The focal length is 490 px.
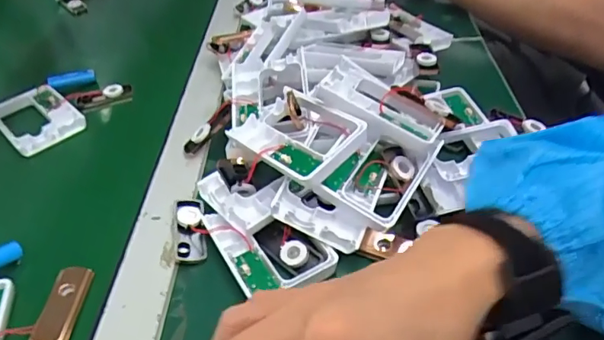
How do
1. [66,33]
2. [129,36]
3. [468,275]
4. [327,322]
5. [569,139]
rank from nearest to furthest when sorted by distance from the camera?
[327,322] → [468,275] → [569,139] → [66,33] → [129,36]

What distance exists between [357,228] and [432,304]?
141 millimetres

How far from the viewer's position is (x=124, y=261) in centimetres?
36.5

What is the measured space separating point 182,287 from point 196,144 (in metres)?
0.146

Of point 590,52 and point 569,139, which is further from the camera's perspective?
point 590,52

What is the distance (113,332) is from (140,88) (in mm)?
1016

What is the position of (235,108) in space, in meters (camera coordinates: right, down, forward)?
(-0.057, -0.053, 0.421)

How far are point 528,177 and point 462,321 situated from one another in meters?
0.099

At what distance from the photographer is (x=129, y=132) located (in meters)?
1.306

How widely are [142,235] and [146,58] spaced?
3.291ft

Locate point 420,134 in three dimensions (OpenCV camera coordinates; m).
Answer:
(0.090, -0.027, 0.372)

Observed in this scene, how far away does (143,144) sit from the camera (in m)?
1.312

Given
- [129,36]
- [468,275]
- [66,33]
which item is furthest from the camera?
[129,36]

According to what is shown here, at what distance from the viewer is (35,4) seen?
1062 mm

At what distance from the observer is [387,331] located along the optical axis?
0.208 metres

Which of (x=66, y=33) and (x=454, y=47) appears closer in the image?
(x=454, y=47)

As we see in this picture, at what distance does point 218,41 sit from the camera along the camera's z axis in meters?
0.558

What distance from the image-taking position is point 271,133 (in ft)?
1.229

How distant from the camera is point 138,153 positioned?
1.343m

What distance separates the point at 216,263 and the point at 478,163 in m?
0.190

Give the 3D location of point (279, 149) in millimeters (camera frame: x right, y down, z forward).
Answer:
(-16, -15, 359)

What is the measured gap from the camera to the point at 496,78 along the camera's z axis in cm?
59.8

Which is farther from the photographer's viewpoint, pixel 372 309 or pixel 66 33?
pixel 66 33
